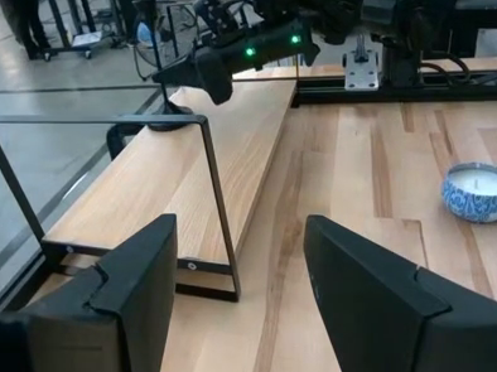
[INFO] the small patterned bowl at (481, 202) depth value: 37.6 cm
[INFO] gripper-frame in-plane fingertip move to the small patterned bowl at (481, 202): right 24.5 cm and down 11.0 cm
